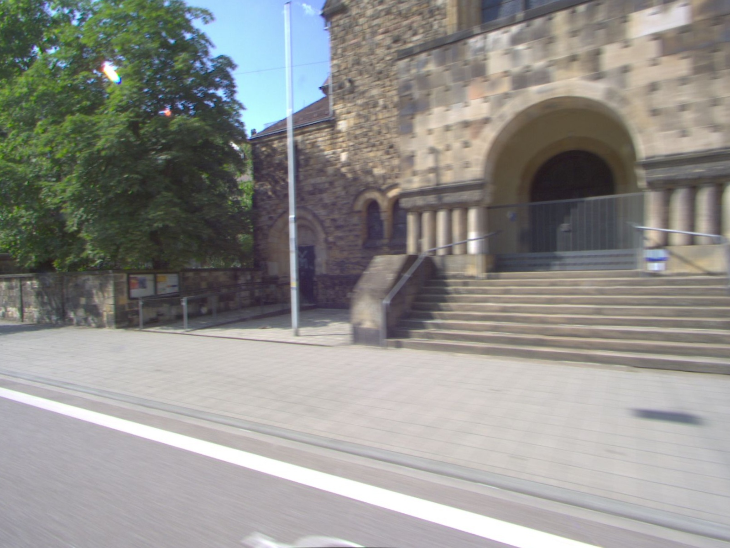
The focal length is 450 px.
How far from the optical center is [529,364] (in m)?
7.34

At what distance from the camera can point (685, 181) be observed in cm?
885

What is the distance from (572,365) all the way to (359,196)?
10.6 m

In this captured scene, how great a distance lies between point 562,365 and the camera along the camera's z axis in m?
7.20

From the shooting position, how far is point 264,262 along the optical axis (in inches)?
738

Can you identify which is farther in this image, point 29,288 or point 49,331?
point 29,288

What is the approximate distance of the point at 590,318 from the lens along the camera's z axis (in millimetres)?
8137

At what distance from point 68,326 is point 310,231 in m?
9.04

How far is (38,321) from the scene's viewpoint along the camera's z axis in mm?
15596

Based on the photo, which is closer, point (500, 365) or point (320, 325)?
point (500, 365)

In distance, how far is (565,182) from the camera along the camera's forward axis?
1341 centimetres

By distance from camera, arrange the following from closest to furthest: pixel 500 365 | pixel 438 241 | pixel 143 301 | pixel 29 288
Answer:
pixel 500 365 < pixel 438 241 < pixel 143 301 < pixel 29 288

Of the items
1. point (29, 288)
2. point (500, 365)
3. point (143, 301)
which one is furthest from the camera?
point (29, 288)

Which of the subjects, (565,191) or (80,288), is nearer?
(565,191)

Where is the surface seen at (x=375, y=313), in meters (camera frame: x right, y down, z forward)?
(0.21, 0.78, 9.15)

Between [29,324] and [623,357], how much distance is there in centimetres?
1699

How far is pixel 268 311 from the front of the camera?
597 inches

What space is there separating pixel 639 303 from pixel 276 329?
27.0 ft

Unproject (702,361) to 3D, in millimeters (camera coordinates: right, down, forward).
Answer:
(4762, 1198, 6566)

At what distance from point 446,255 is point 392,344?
313 centimetres

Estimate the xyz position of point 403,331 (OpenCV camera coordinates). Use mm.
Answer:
(784, 1129, 9177)

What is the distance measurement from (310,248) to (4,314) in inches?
490

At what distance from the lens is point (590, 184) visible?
12.4 meters
